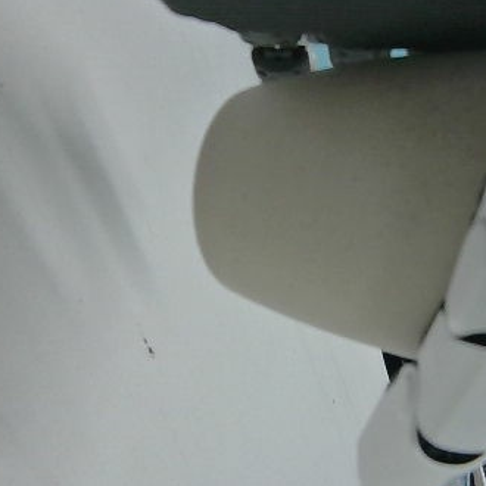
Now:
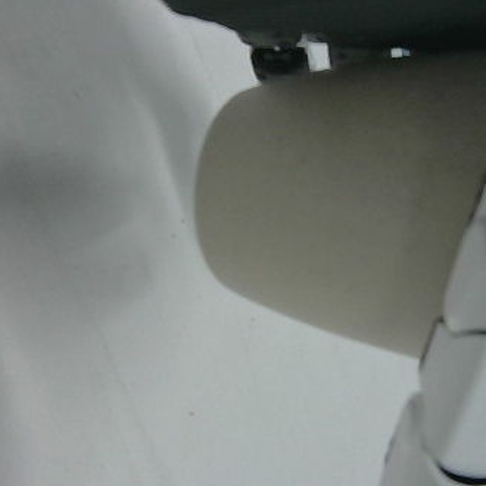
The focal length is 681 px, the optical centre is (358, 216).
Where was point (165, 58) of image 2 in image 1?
out of view
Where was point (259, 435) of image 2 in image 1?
[24, 217]
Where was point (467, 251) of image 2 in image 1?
moved
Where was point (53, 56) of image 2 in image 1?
out of view
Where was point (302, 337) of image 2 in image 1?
[89, 130]
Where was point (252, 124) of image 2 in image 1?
moved
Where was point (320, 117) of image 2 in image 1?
moved
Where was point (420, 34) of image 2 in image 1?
on the gripper
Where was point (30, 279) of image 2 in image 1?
out of view
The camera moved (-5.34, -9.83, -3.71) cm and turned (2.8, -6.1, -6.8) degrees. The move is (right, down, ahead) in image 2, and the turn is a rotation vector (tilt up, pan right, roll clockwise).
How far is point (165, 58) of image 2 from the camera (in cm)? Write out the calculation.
In image 1: out of view, so can't triangulate
Depth by eye ≈ 26.9 cm
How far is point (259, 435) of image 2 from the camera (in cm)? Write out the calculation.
In image 1: (24, 217)
Lens distortion: small
With the camera's turn undone = (24, 217) rotated by (-2.8, 6.1, 6.8) degrees = (110, 216)
Parallax in y = 216 − 435 = -219 px
Pixels from centre = 216 − 216 = 0 px
Depth = (focal length × move down − pixels from centre × move ahead) ÷ parallax = (681 × (-9.83) − 0 × (-3.71)) ÷ (-219) = (-6694.23 − 0) ÷ (-219) = -6694.23 ÷ (-219) = 30.6 cm
